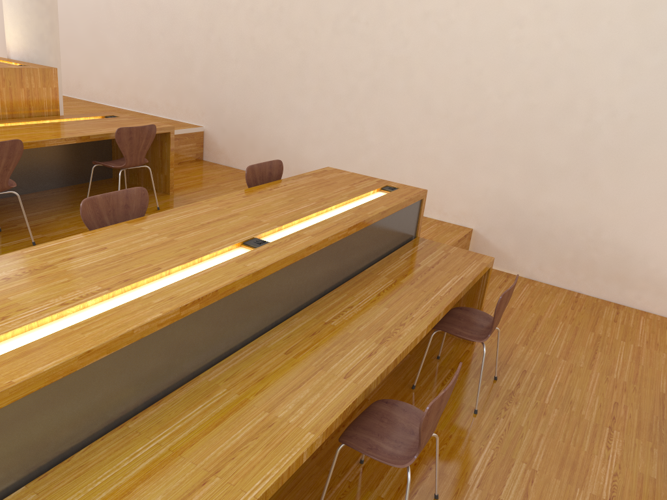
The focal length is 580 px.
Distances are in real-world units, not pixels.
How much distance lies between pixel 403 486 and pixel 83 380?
150 cm

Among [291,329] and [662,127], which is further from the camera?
[662,127]

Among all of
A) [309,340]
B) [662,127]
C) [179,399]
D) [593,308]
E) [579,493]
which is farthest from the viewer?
[593,308]

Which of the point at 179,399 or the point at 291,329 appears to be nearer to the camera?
the point at 179,399

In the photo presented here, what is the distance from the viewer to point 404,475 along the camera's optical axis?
2577 mm

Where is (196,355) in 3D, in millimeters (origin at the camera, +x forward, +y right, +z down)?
(2062, -489, 375)

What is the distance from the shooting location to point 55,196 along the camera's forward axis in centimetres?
472

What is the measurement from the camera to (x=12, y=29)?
4912 millimetres

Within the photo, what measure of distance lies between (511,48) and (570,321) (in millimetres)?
2198

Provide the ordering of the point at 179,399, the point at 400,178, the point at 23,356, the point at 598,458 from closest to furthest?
the point at 23,356
the point at 179,399
the point at 598,458
the point at 400,178

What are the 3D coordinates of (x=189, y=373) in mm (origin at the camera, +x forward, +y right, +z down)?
(2054, -513, 439)

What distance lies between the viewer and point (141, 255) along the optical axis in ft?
7.39

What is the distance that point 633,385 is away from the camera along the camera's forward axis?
3.53 metres

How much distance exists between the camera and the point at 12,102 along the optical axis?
4.46 m

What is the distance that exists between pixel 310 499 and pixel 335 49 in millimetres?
4164

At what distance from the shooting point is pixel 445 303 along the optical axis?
2.90 m

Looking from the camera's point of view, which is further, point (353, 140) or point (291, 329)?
point (353, 140)

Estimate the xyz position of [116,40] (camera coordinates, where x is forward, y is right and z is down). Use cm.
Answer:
(672, -253, -244)

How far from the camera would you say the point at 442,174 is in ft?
17.0

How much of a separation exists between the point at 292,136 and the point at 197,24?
1.61 m

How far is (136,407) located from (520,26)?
410 centimetres

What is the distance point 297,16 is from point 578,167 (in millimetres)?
2914

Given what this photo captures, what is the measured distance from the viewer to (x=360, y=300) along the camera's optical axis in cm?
282
